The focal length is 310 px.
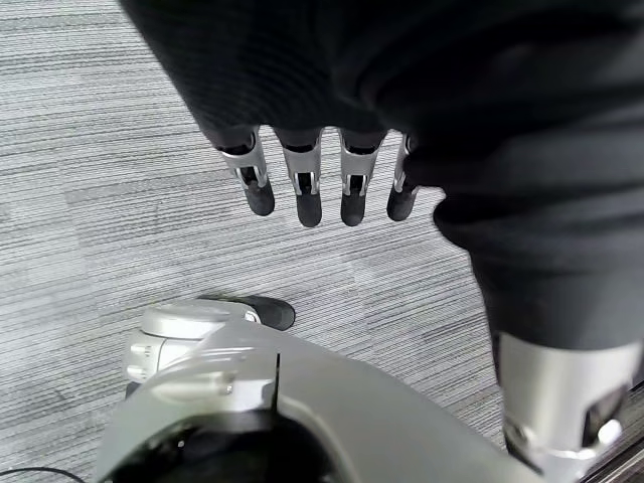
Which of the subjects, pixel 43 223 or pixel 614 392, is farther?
pixel 43 223

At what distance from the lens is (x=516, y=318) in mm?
66

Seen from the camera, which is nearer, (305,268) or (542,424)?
(542,424)

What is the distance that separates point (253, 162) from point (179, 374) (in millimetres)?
92

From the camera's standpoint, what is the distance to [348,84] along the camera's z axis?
6.2 centimetres

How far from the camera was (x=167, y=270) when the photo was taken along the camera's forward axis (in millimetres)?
526

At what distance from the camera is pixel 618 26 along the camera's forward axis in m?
0.039

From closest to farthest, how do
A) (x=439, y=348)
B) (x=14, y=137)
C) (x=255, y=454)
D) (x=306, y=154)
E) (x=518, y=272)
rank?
1. (x=518, y=272)
2. (x=255, y=454)
3. (x=306, y=154)
4. (x=14, y=137)
5. (x=439, y=348)

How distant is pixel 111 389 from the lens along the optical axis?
505mm

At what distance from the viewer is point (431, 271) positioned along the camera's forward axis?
659 millimetres

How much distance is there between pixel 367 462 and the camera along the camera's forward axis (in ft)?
0.278

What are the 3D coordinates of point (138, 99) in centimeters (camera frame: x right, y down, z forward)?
(-32.3, -27.2, 53.6)

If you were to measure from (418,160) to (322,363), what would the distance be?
9.3cm

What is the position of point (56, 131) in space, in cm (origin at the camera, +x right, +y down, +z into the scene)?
(-43.4, -20.5, 50.2)

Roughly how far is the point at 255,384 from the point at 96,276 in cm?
51.7

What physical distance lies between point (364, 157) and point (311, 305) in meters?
0.464

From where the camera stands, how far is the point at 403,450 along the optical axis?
0.088 metres

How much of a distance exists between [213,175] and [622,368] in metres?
0.587

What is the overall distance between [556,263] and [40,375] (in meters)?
0.661

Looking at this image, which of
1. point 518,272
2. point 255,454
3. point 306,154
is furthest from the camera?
point 306,154

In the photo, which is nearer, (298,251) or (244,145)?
(244,145)

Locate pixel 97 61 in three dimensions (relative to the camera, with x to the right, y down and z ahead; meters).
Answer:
(-0.385, -0.329, 0.522)

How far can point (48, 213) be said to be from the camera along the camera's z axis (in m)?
0.492
